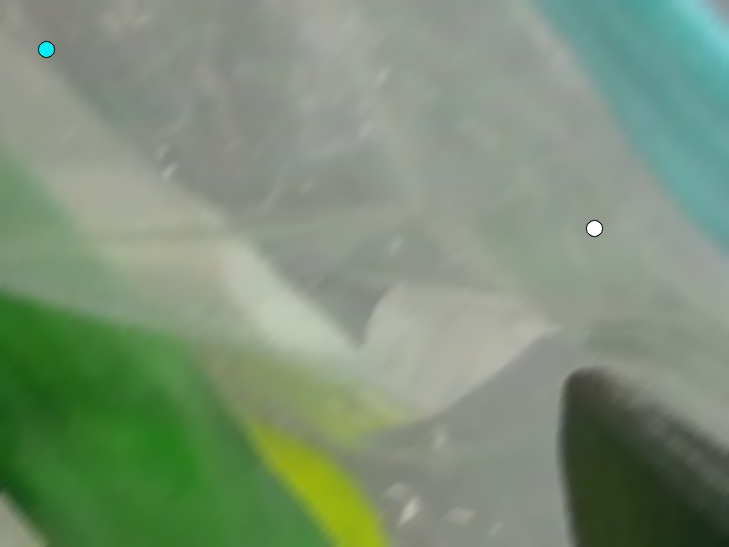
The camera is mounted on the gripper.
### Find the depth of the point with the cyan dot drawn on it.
13.4 in.

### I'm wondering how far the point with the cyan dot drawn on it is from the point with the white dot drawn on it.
7.8 in.

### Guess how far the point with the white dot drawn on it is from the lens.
16.4 in.

